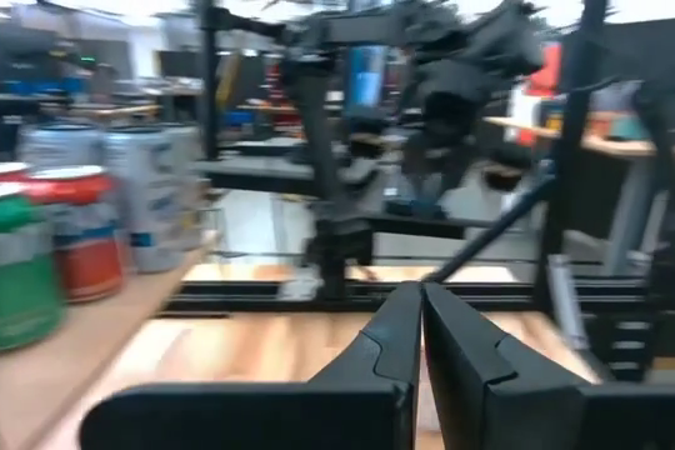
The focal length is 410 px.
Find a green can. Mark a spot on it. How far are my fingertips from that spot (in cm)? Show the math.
Where the fingertips would meet: pixel (422, 299), depth ~ 11.0 cm
Green can: pixel (21, 293), depth ~ 30.2 cm
Ahead = object depth - fingertip depth = 30.2 - 11.0 = 19.2 cm
Right of the fingertips ~ -28.4 cm
Down from the fingertips ~ 3.0 cm
Total distance = sqrt(ahead**2 + right**2 + down**2) = sqrt(19.2**2 + (-28.4)**2 + 3.0**2) = 34.4 cm
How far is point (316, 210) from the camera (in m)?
0.630
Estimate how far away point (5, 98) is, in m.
2.898
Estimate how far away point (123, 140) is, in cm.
39.6
